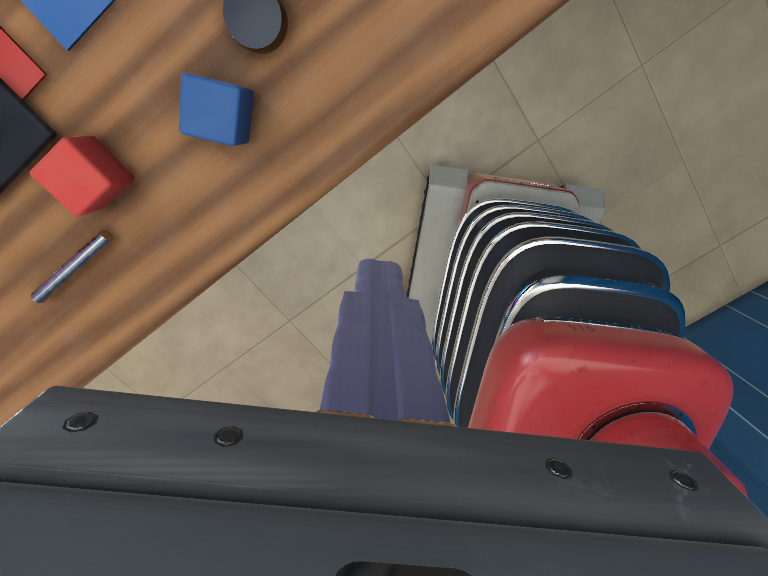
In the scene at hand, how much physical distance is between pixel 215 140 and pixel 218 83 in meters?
0.050

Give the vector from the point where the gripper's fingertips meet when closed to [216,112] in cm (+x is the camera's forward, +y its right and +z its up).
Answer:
(17.0, -15.4, 16.1)

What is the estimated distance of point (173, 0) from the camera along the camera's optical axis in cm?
38.7

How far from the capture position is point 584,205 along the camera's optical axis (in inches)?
44.35

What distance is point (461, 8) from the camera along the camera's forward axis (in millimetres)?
394

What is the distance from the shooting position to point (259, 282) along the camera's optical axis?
1358mm

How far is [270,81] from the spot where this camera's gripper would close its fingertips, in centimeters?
31.5

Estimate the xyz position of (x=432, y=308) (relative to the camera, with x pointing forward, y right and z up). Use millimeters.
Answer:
(1238, 149, -63)

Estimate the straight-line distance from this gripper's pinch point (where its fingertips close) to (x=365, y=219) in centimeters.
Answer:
109.7

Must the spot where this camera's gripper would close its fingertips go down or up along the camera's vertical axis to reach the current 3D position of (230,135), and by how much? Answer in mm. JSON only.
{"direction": "up", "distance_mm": 143}

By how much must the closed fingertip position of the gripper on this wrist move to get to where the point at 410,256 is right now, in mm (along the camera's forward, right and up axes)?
(1126, 91, 101)

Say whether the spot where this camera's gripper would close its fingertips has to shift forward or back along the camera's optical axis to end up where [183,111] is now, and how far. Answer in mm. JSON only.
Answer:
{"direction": "forward", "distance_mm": 169}

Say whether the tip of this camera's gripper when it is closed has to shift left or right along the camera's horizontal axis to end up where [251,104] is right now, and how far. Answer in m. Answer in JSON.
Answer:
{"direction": "left", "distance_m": 0.133}

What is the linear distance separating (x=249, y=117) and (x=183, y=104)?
0.208ft

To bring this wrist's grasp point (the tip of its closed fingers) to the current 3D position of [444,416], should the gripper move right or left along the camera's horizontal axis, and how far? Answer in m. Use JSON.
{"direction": "right", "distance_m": 0.018}

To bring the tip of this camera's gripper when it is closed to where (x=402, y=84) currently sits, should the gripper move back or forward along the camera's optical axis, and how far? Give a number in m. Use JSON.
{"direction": "forward", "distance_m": 0.211}

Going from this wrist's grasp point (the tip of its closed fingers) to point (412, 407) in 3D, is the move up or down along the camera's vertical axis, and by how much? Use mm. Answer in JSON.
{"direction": "down", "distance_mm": 32}

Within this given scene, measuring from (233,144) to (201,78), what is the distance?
0.061 meters

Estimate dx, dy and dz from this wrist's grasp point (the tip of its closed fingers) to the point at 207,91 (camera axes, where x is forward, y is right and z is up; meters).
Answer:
(0.163, -0.159, 0.178)

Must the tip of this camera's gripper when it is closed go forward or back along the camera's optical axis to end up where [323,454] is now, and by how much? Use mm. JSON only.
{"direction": "back", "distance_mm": 140}
